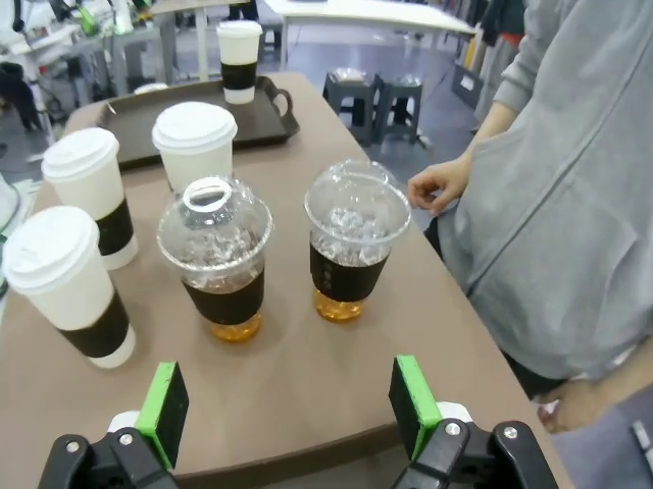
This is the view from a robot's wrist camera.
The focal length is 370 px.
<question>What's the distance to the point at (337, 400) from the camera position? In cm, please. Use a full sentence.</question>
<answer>The point at (337, 400) sits 33.6 centimeters from the camera.</answer>
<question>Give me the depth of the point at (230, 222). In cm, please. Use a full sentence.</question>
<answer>The point at (230, 222) appears at a camera distance of 25.4 centimeters.</answer>
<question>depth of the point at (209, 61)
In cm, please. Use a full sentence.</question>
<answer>The point at (209, 61) has a depth from the camera of 312.9 centimeters.</answer>
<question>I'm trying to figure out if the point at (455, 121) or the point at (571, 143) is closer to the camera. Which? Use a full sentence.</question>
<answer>Of the two, the point at (455, 121) and the point at (571, 143), the one nearest the camera is the point at (571, 143).</answer>
